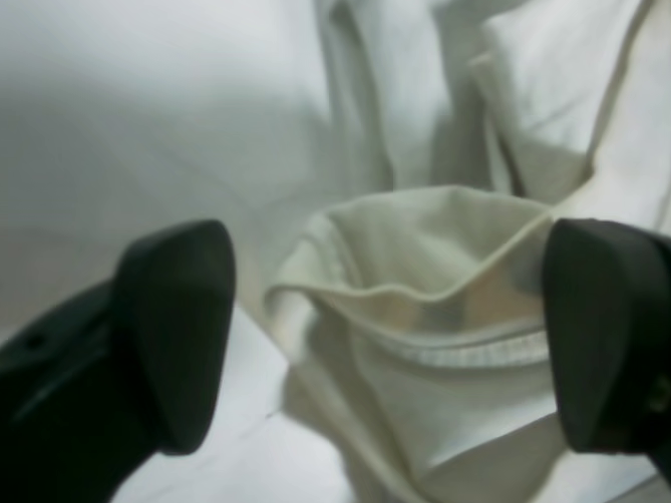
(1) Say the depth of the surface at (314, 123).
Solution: 15.1 centimeters
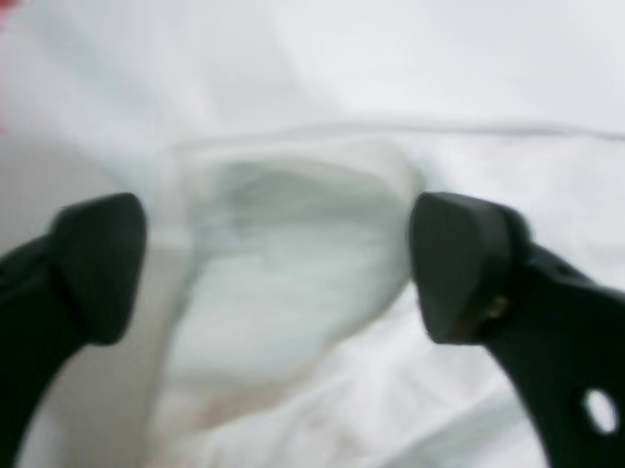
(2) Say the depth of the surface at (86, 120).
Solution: 11.0 centimeters
